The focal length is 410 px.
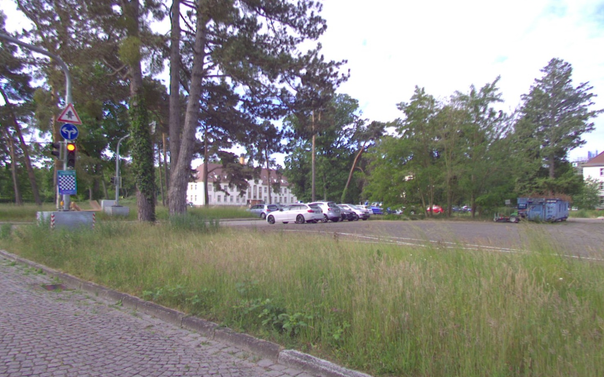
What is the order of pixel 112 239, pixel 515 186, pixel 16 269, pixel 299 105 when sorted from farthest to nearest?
1. pixel 515 186
2. pixel 299 105
3. pixel 112 239
4. pixel 16 269

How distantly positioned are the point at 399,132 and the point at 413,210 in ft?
19.6

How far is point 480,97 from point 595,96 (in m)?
62.7

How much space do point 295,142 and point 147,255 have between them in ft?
41.4

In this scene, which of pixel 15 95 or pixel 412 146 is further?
pixel 15 95

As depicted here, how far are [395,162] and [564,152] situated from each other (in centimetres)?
6151

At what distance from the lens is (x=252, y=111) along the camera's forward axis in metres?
22.7

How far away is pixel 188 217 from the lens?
1427cm

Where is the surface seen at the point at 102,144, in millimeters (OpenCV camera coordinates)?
(-20886, -4440, 42863)

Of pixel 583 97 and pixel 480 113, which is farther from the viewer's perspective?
pixel 583 97

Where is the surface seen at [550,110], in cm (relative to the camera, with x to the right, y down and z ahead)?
(4824, -1473, 8051)

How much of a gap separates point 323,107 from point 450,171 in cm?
1182

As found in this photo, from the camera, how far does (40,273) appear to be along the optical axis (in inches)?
356

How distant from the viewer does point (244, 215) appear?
4034cm

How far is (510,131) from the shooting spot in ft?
102

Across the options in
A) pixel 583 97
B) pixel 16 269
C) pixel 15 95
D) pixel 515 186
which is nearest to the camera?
pixel 16 269

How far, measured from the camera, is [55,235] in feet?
35.7

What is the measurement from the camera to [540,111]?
79.5 meters

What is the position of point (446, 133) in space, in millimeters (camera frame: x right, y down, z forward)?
(10957, -4029, 31438)

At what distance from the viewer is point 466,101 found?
30917 millimetres

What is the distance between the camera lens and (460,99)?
31.3 m

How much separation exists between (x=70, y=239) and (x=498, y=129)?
26898mm

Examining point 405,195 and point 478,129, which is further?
point 405,195
